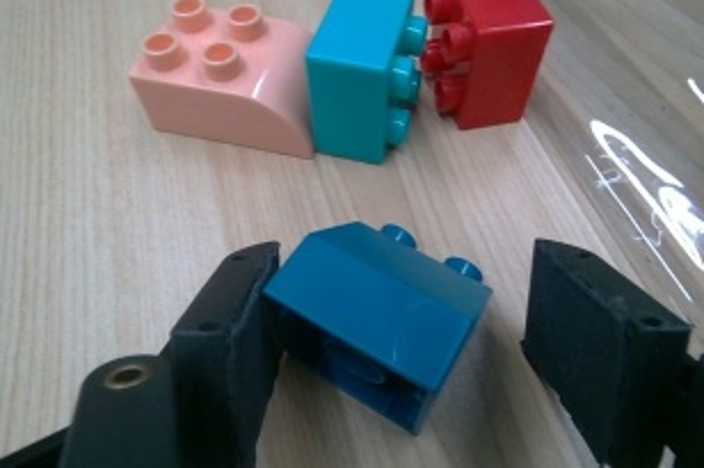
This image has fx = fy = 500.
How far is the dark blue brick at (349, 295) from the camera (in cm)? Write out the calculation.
Physical size ≈ 3.1 cm
Opposite edges: (289, 258), (456, 360)
Apparent size = sqrt((456 - 289)^2 + (360 - 258)^2) = 196 px
Distance from the camera = focal length * physical size / apparent size = 500 * 3.1 / 196 = 7.9 cm
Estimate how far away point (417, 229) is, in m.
0.123
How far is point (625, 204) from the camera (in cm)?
12.6
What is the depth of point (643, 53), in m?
0.156
